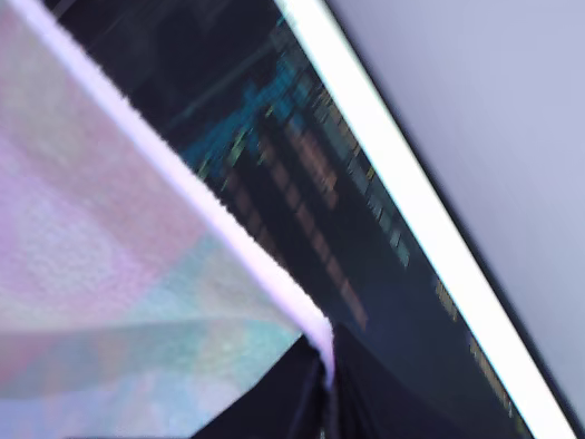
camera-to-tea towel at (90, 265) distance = 17 cm
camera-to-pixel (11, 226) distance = 17 cm
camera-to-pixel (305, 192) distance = 31 cm
